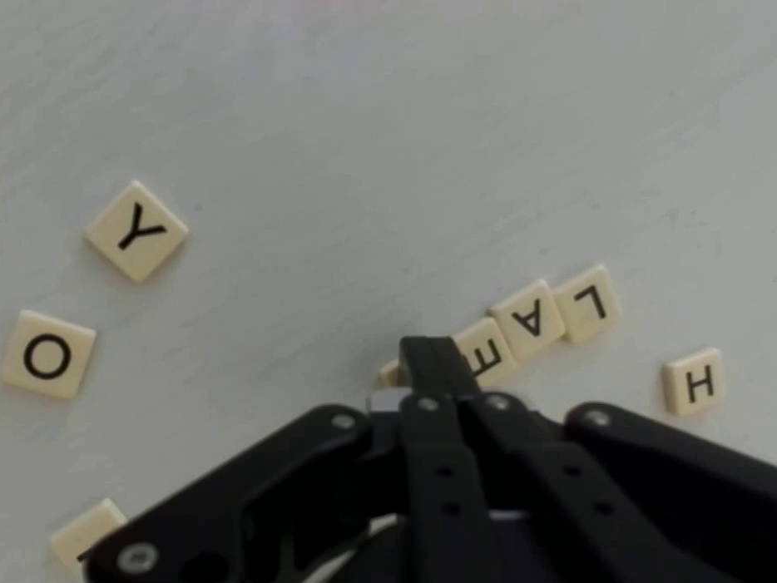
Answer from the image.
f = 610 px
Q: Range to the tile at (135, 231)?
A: Maybe 15 centimetres.
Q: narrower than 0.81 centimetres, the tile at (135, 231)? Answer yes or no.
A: no
